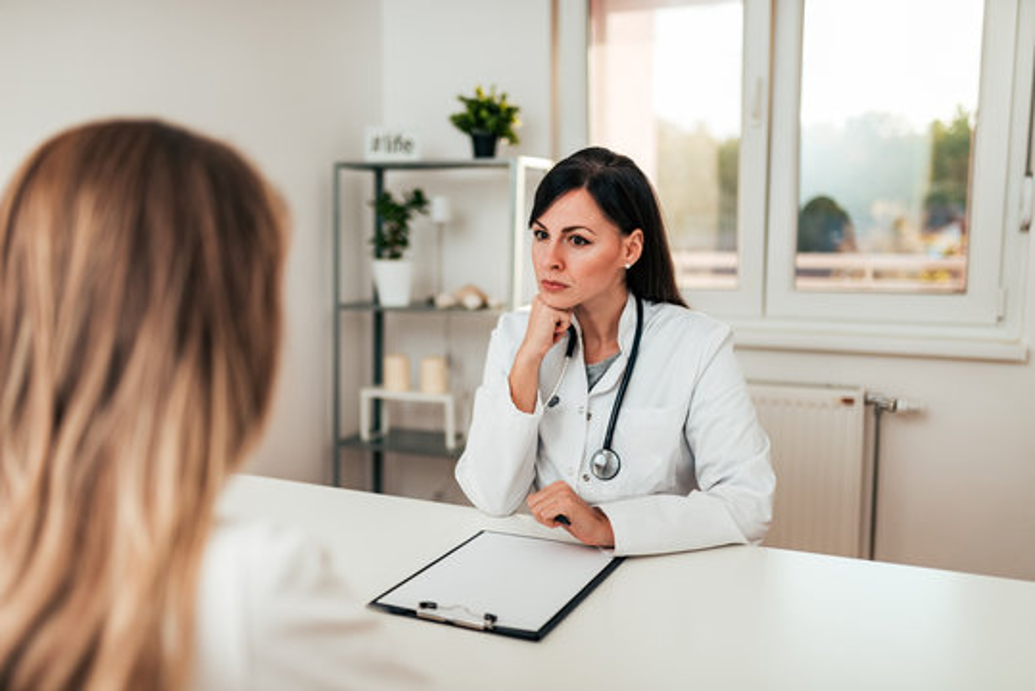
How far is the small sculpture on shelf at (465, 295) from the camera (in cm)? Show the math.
Edges: (433, 298), (489, 298)
True size ≈ 18.7 cm
Apparent size = 489 - 433 = 56 px
Focal length ≈ 900 px
Distance from the camera = focal length × true size / apparent size = 900 × 18.7 / 56 = 300.5 cm
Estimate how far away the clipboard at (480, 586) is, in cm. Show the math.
Edges: (369, 605), (624, 558)
True size ≈ 36.3 cm
Apparent size = √((624 - 369)² + (605 - 558)²) = 259 px
Distance from the camera = focal length × true size / apparent size = 900 × 36.3 / 259 = 126.1 cm
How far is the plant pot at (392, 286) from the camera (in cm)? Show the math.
Edges: (392, 259), (392, 307)
True size ≈ 16.2 cm
Apparent size = 307 - 259 = 48 px
Distance from the camera = focal length × true size / apparent size = 900 × 16.2 / 48 = 303.8 cm
